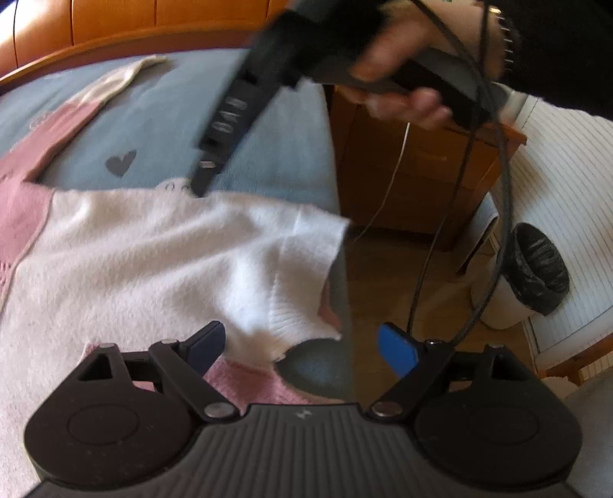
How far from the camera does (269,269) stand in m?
0.189

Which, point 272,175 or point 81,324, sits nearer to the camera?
point 81,324

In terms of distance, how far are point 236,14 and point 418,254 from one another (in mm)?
845

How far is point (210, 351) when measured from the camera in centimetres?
12.5

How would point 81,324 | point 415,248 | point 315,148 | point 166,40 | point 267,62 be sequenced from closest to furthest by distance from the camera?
point 267,62 < point 81,324 < point 315,148 < point 166,40 < point 415,248

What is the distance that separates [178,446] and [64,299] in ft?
0.582

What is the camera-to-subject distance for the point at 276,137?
29.6 centimetres

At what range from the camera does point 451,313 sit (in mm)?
752

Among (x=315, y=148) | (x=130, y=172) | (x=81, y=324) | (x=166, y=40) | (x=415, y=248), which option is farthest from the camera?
(x=415, y=248)

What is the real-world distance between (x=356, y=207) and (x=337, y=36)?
2.119 ft

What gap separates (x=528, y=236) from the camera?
2.004 feet

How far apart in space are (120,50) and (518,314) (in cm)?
122.8

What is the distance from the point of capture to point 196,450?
44 millimetres

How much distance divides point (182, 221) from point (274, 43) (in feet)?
0.479

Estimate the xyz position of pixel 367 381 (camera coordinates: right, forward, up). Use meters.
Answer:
(0.151, 0.619, -0.307)

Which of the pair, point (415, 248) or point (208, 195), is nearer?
point (208, 195)

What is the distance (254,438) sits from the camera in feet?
0.162

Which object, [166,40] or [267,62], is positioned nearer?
[267,62]

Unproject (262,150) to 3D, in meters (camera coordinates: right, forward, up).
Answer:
(-0.043, 0.276, 0.105)

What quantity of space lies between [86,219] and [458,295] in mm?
912

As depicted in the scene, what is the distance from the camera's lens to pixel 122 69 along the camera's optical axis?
0.380 metres

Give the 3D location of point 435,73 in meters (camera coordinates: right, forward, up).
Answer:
(0.075, 0.126, 0.103)

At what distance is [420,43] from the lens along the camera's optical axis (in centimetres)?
10.8
